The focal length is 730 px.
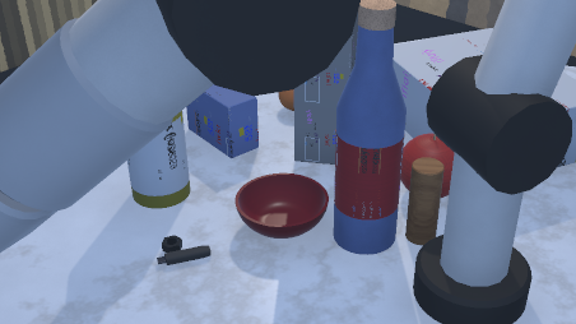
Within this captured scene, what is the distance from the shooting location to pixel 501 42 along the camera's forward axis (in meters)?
0.492

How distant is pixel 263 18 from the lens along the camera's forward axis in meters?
0.279

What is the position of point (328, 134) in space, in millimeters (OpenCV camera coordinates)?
(44, -29, 783)

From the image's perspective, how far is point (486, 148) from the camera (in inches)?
19.18

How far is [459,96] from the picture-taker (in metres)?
0.519

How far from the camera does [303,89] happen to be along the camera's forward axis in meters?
0.760

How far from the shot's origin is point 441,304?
58.0 centimetres

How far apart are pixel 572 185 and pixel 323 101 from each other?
28.5cm

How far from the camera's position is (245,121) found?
2.641 feet

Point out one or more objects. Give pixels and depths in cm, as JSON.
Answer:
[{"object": "bottle", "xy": [370, 137], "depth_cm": 60.5}, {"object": "box", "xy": [226, 120], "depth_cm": 79.4}, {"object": "plug", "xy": [185, 255], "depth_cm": 66.6}]

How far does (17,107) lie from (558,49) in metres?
0.338

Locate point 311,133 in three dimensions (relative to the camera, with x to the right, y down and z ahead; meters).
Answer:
(0.026, -0.031, 0.786)

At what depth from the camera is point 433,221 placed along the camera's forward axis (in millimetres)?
669
